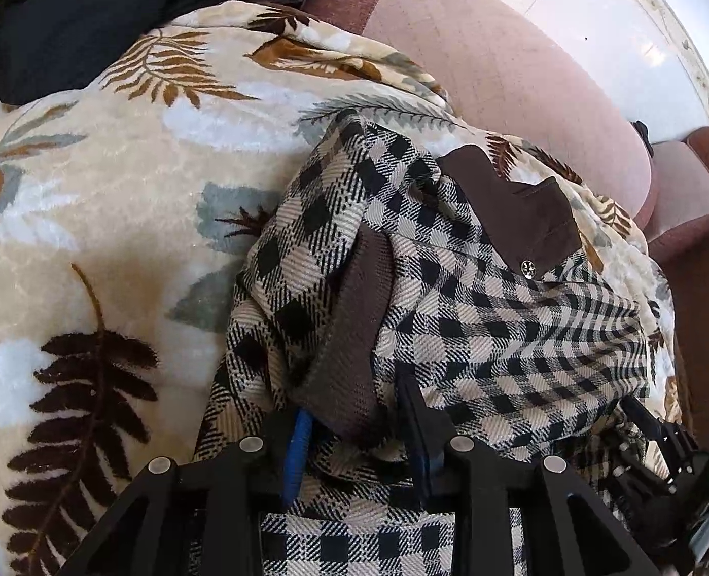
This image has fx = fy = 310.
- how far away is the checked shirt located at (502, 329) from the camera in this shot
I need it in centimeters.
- Maybe 16.2 centimeters.
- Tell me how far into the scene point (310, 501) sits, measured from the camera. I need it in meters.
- Maybe 0.087 meters.
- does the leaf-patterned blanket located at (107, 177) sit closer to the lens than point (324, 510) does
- no
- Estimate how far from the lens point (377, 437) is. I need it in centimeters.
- Roughly 10.1 centimeters from the viewpoint.
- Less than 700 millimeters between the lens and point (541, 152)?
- yes
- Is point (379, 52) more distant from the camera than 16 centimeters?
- yes
